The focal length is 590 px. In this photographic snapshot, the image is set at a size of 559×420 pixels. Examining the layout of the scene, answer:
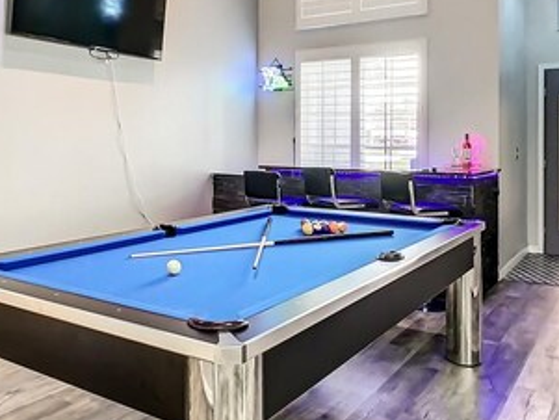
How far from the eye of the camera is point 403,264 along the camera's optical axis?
222cm

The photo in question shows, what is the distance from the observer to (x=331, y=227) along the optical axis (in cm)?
297

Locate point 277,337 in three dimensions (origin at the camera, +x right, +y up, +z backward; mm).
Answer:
(-11, -293, -1436)

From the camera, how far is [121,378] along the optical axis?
4.99 ft

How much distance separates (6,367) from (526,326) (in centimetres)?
327

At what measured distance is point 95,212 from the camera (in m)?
4.50

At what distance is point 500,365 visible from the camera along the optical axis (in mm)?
3493

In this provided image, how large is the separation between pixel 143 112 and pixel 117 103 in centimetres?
31

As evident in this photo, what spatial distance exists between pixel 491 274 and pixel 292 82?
265 cm

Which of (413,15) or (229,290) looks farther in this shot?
(413,15)

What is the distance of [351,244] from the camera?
2730 mm

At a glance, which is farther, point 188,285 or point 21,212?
point 21,212

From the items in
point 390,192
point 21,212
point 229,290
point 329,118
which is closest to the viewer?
point 229,290

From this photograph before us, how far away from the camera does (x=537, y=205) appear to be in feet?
22.5

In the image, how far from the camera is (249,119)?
6.32 m

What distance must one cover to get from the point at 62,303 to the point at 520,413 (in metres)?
2.20

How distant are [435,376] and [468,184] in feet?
6.22

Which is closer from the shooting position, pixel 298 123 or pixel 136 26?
pixel 136 26

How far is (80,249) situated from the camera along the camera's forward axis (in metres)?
2.29

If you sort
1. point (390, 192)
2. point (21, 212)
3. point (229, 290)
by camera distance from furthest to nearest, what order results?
point (390, 192) → point (21, 212) → point (229, 290)

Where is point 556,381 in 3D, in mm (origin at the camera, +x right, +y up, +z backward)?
(1374, -848, -3285)

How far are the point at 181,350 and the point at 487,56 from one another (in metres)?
4.74

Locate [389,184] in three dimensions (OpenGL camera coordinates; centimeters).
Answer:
(83, 21, -477)
